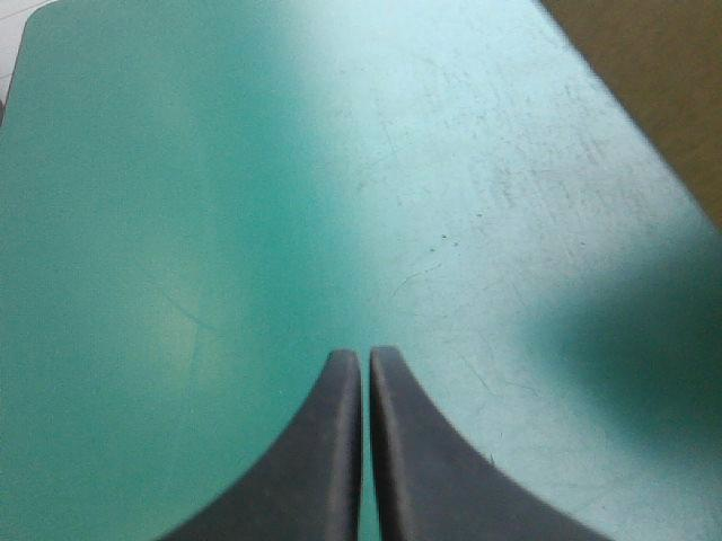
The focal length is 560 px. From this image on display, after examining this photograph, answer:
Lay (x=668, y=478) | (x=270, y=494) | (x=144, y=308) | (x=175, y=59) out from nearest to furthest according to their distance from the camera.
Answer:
(x=270, y=494) → (x=668, y=478) → (x=144, y=308) → (x=175, y=59)

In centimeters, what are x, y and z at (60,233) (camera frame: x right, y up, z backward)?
(-24.0, 0.7, -45.6)

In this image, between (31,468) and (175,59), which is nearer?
(31,468)

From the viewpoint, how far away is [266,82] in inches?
20.15

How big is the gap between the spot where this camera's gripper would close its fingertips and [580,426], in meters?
0.244

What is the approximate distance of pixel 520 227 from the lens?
39.0 centimetres

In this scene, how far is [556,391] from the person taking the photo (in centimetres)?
32.9

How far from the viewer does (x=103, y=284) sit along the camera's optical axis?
1.385 ft

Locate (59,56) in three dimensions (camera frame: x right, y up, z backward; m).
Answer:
(-0.309, 0.194, -0.587)

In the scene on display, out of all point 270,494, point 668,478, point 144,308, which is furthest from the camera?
point 144,308

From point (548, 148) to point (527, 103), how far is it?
0.050 meters

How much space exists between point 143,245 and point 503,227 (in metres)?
0.272

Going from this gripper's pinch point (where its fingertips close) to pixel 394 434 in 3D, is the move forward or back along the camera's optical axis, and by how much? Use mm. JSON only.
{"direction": "back", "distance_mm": 38}

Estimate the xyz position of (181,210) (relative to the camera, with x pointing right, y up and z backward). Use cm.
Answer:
(-14.1, 2.6, -44.8)

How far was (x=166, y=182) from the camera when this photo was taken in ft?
1.532

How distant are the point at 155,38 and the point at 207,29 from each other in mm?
55

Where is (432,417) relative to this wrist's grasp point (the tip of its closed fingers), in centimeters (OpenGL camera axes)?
(1.0, 0.4, 3.3)

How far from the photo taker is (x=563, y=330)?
34.7 centimetres

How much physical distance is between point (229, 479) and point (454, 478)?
0.298m

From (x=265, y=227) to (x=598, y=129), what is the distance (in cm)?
26.2

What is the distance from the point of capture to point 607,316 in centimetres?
34.8

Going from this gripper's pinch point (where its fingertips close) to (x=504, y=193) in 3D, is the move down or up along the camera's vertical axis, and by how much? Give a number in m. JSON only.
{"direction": "up", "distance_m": 0.068}

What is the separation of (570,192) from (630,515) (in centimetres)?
20.8

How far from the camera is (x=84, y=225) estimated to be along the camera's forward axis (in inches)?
17.94

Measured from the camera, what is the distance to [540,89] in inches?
17.86

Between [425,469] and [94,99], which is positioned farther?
[94,99]

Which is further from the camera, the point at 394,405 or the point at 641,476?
the point at 641,476
